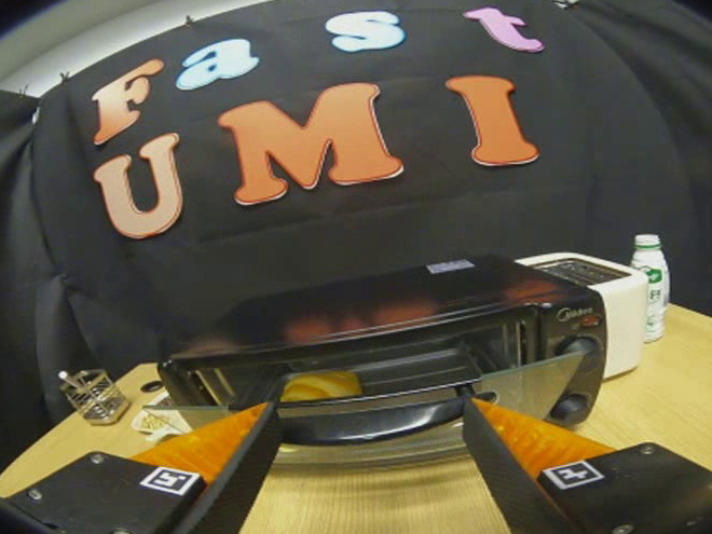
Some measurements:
Checking: how far is the point at (548, 216) from my camera right now? (Unit: centimetres) 73.8cm
Is the gap between the camera and the point at (167, 68) smaller than 160cm? Yes
Find out if the black toaster oven @ (405, 338) is farther than 20cm from the camera Yes
How far from the camera would you say the point at (433, 87) is? (Unit: centimetres) 68.7cm
Please estimate how far the black toaster oven @ (405, 338) lies from the point at (393, 523). (Unit: centimetres) 20.1cm
What's the distance between the point at (167, 68) and the point at (433, 87)? (Unit: centimetres) 69.1cm
